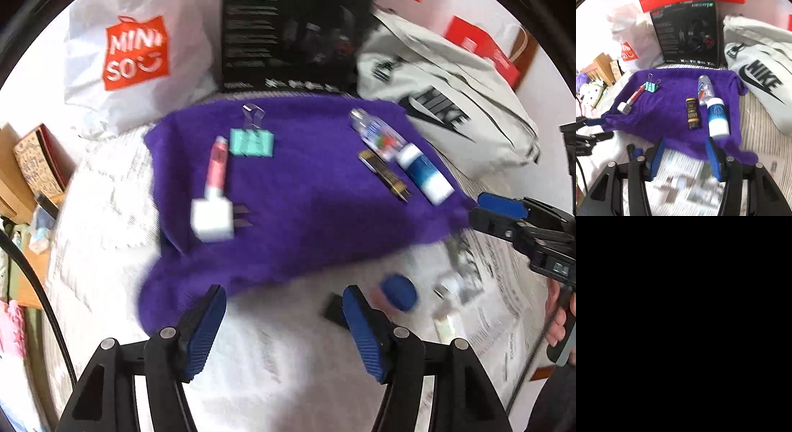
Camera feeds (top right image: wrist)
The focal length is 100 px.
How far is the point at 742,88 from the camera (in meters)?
0.239

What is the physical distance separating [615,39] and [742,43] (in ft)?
1.291

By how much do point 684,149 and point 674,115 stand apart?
3.60 inches

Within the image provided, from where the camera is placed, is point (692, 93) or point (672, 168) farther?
point (692, 93)

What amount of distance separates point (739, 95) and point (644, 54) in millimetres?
348

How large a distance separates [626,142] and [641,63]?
29.6 cm

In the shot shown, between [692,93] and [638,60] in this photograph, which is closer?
[692,93]

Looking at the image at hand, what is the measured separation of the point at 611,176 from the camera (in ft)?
0.151

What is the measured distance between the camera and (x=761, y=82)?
173 mm

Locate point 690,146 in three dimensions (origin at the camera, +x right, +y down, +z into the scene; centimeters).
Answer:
(1.1, 6.3, 15.8)

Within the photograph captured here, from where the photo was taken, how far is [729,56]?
0.820ft

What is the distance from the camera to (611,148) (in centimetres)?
21.3

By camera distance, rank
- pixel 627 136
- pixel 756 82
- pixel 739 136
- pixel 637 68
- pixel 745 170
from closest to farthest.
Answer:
pixel 745 170
pixel 739 136
pixel 756 82
pixel 627 136
pixel 637 68

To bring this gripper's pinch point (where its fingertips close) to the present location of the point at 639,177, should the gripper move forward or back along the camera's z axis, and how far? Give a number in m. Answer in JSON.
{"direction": "back", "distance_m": 0.075}

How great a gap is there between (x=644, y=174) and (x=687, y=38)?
0.344 m

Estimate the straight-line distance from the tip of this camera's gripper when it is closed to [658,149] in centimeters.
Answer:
4.7

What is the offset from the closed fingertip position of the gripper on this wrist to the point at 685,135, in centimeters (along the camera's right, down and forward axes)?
(0.0, 1.3, 7.3)

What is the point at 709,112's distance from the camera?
192 millimetres

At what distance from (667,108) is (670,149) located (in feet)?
0.326

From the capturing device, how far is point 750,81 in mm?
206

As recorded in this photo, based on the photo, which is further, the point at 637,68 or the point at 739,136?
the point at 637,68

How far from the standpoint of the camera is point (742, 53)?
0.677 feet

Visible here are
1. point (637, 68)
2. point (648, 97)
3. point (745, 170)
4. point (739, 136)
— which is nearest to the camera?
point (745, 170)

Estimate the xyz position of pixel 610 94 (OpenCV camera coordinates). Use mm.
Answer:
(-325, -65, 366)

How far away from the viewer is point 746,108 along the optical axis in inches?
8.50

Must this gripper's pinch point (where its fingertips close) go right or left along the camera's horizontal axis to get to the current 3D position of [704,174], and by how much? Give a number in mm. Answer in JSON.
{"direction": "right", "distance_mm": 33}

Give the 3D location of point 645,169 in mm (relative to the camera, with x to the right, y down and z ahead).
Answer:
(-31, 47, 65)
